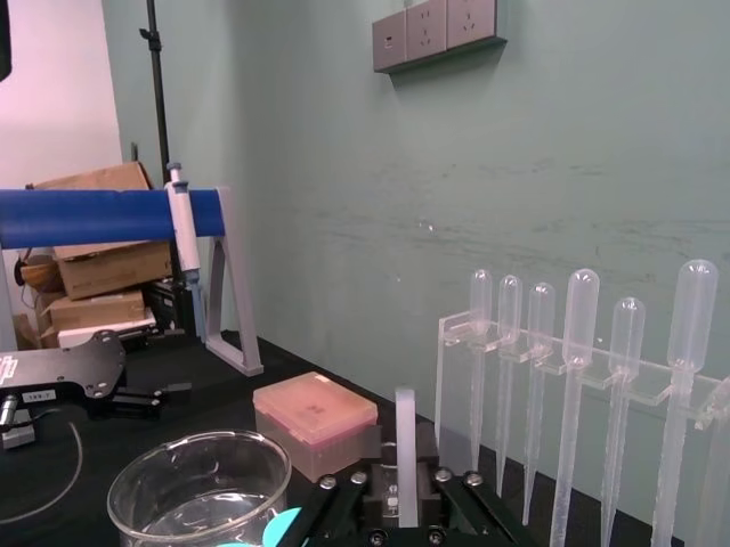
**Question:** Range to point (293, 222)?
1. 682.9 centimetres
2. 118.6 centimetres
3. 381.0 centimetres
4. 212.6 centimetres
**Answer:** 2

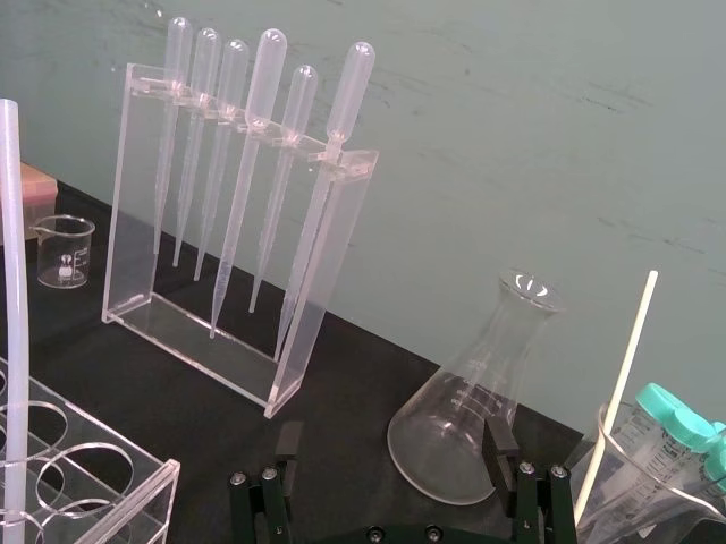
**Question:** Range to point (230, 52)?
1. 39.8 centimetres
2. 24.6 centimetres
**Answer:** 2

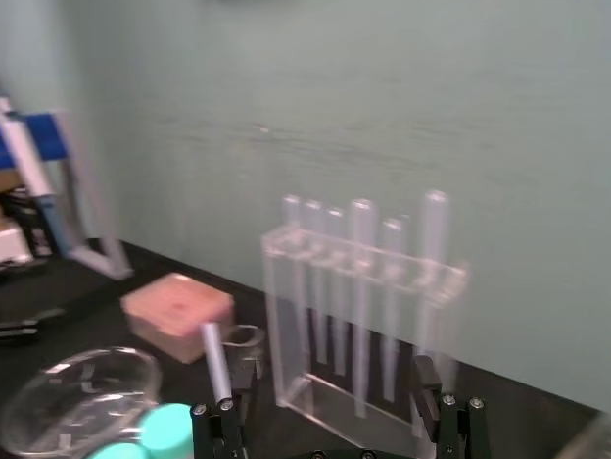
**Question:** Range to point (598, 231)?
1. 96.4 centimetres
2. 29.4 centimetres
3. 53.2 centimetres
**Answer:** 3

